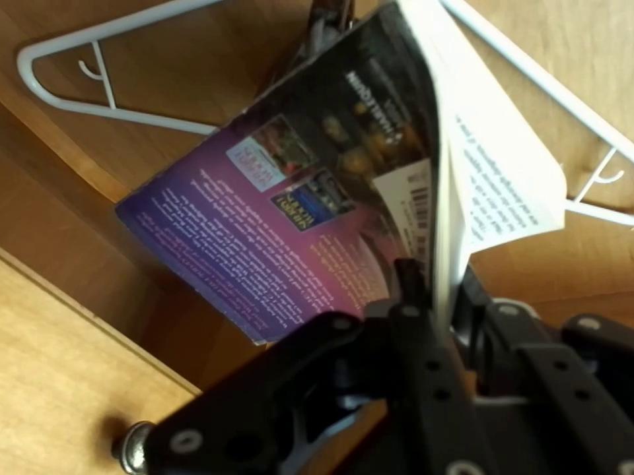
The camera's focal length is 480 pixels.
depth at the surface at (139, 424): 211 millimeters
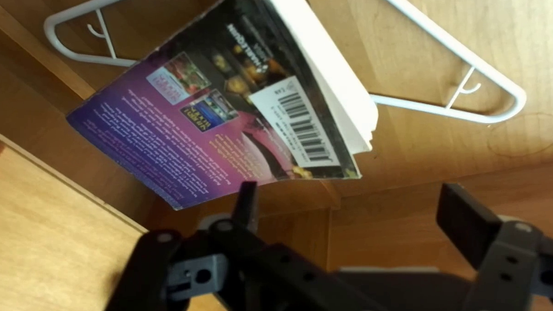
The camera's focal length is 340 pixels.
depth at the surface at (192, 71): 169 millimeters
